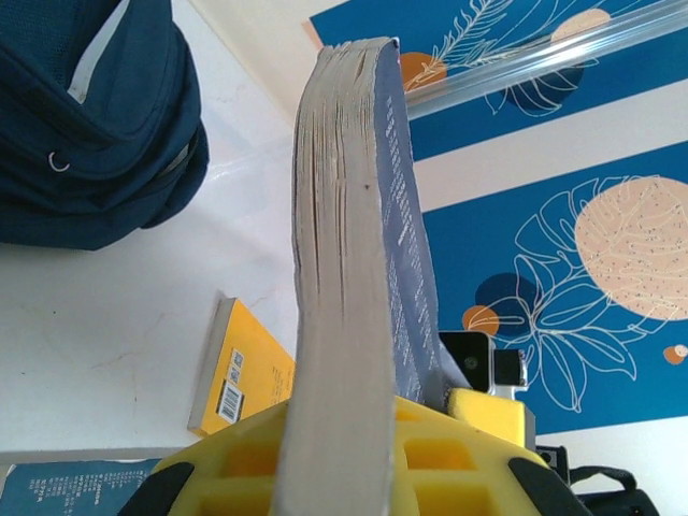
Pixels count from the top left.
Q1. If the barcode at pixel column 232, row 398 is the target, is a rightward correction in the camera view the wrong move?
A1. Yes.

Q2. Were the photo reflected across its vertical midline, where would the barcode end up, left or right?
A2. Right.

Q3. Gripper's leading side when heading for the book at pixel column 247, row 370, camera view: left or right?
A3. Left.

